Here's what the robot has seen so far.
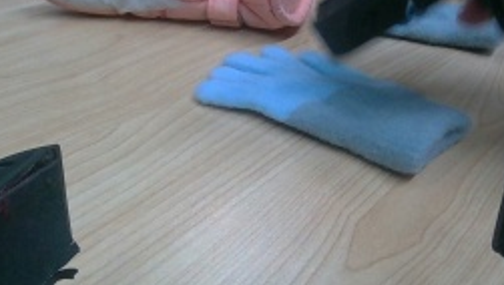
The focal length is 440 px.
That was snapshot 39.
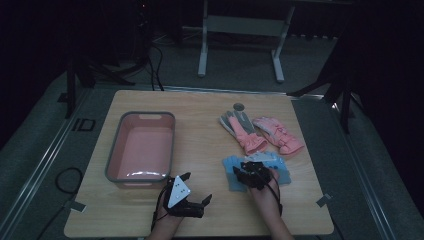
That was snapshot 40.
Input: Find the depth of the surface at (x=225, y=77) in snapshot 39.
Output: 246 millimeters
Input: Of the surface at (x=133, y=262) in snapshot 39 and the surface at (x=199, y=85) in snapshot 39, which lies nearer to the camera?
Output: The surface at (x=133, y=262) in snapshot 39
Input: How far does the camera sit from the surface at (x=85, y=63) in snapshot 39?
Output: 271 millimeters
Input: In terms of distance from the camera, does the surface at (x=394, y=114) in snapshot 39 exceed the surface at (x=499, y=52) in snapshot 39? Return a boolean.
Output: False
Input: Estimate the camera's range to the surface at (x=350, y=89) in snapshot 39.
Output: 232 millimeters
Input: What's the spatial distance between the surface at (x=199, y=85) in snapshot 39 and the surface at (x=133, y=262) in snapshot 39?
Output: 117 millimeters
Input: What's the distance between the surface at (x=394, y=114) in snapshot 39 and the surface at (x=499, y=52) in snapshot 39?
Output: 150 millimeters
